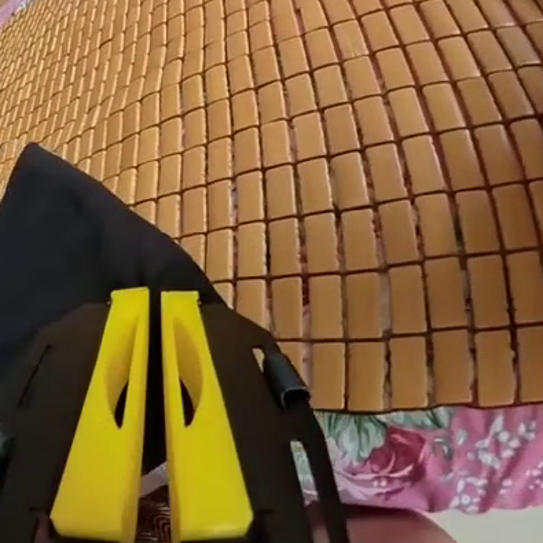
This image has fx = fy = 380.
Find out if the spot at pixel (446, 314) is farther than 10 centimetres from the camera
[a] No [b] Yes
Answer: [b]
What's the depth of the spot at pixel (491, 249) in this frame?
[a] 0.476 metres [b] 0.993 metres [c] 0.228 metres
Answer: [c]
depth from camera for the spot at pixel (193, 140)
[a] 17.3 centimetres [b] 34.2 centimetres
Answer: [b]
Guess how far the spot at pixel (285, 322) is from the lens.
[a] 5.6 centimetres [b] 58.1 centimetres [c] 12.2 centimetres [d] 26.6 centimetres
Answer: [d]
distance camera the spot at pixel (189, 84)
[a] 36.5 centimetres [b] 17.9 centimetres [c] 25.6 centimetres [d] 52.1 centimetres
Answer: [a]
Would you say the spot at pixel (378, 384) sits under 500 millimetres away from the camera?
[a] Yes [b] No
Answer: [a]
